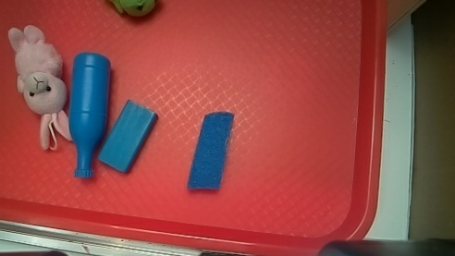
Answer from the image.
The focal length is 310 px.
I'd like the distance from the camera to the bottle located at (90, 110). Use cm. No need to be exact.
Approximately 27 centimeters.
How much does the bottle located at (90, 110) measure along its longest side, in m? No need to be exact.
Approximately 0.11 meters.
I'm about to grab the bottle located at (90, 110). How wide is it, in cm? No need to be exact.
3 centimeters, roughly.
